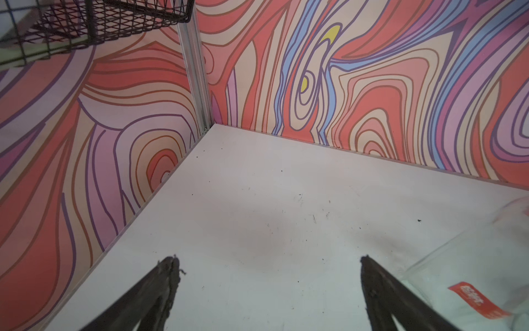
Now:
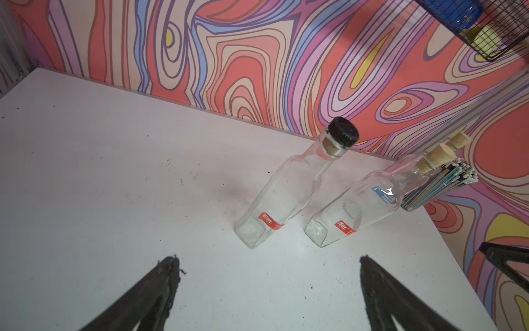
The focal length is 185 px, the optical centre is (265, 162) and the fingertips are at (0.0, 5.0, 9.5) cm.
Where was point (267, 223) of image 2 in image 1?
[471, 301]
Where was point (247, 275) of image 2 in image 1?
out of view
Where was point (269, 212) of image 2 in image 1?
[474, 285]
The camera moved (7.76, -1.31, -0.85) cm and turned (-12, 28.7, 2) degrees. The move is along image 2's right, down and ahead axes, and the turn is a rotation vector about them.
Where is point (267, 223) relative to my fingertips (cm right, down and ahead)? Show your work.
In image 1: (471, 301)
Lens distortion: small
With the camera's turn undone = (471, 301) rotated by (12, -28.7, -2) degrees = (323, 216)
Shift in x = 323 - 267 = 56 px
Pixels from centre = 323 - 265 = 58 px
Depth = (focal length * move right - pixels from centre * move ahead) / shift = (185 * 7.76 - 58 * (-0.85)) / 56 = (1435.6 - (-49.3)) / 56 = 1484.9 / 56 = 26.5 cm
Right of the camera ≈ 0.3 cm
Down from the camera ≈ 8.1 cm
From the fingertips = (right, down, depth) - fingertips = (0.3, 8.1, 26.5) - (0.0, 5.0, 9.5) = (0.3, 3.1, 17.0) cm
Would the fingertips close on that exact spot? no
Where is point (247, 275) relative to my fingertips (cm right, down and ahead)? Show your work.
In image 1: out of view, so can't triangulate
Depth by eye ≈ 31.5 cm
Right of the camera ≈ -3.0 cm
Down from the camera ≈ 17.9 cm
From the fingertips = (right, down, depth) - fingertips = (-3.0, 17.9, 31.5) - (0.0, 5.0, 9.5) = (-3.0, 12.9, 22.0) cm
Would the fingertips close on that exact spot? no
